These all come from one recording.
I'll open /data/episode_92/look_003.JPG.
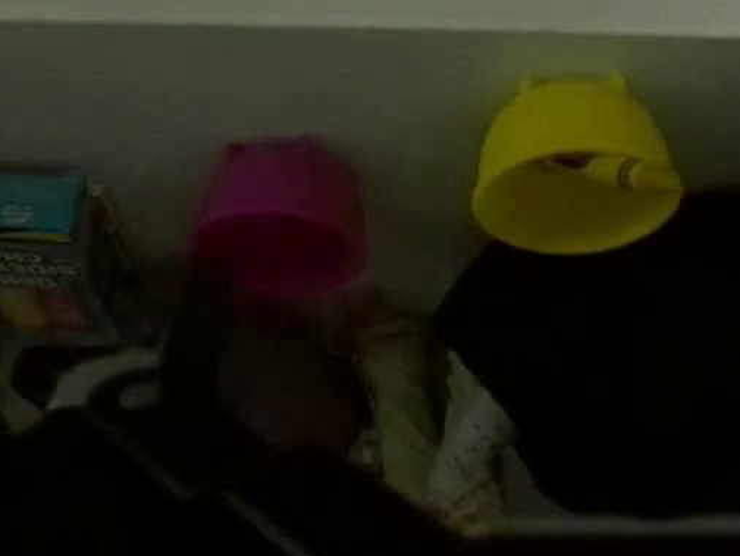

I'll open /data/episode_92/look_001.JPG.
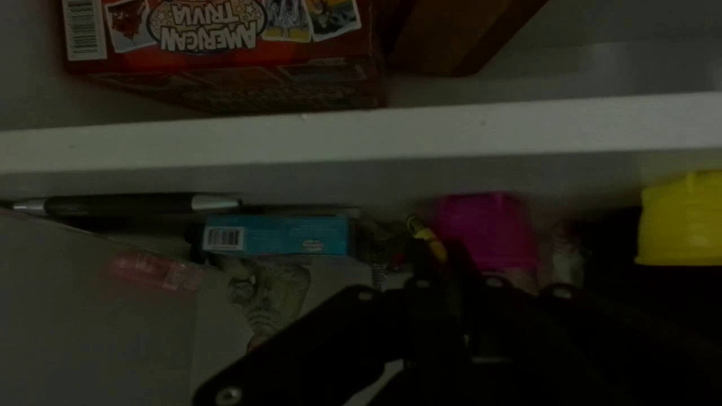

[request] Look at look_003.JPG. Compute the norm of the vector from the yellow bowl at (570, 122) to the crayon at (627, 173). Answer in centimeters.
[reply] 2.1 centimeters.
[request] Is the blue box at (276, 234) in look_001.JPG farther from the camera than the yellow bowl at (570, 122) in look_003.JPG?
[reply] Nope.
